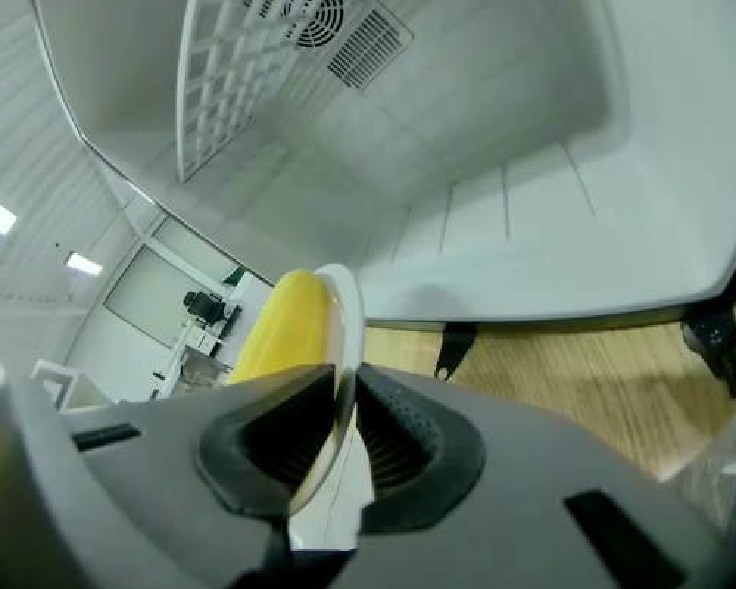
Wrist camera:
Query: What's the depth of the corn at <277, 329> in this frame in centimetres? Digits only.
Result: 13.0
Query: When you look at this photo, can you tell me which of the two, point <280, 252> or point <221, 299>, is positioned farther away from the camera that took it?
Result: point <221, 299>
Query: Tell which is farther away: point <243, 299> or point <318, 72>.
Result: point <243, 299>
